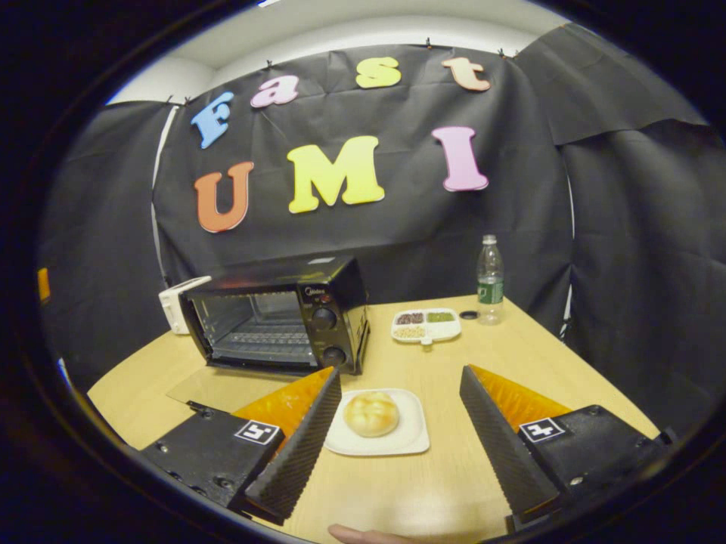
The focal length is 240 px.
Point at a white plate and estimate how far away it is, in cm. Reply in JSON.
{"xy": [441, 331], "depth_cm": 52.0}
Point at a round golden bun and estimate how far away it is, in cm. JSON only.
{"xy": [370, 412], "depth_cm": 25.2}
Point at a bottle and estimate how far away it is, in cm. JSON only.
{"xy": [491, 261], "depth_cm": 50.7}
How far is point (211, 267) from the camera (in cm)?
83.2
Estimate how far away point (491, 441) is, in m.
0.078
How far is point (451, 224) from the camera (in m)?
0.814
